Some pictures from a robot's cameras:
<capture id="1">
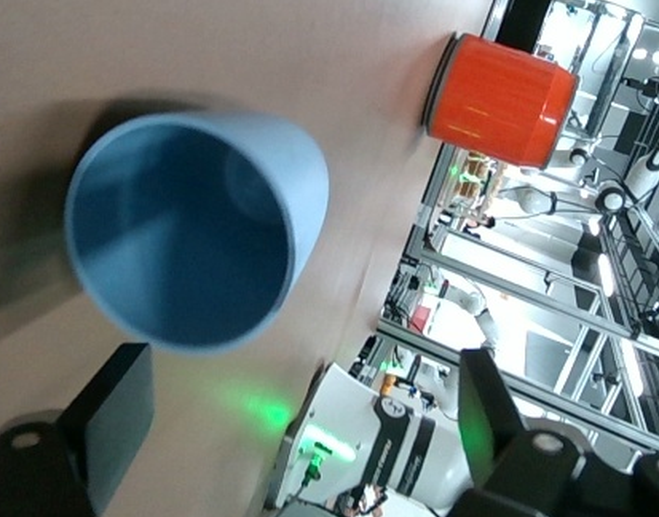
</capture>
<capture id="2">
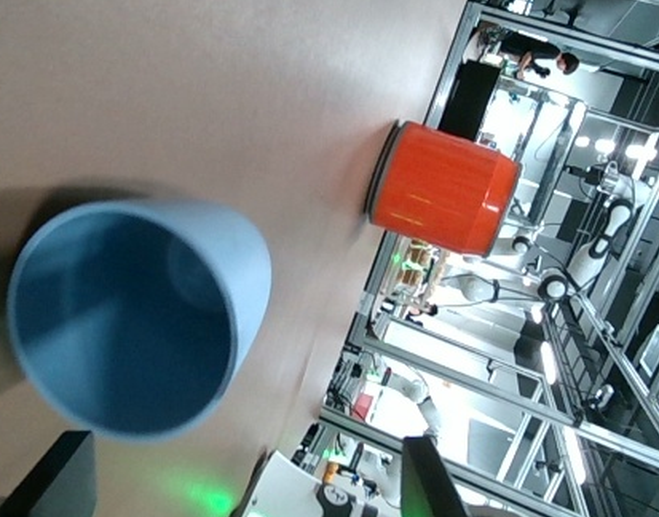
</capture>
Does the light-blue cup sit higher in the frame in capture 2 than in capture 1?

no

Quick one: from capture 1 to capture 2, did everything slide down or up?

down

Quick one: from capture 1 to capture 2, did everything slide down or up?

down

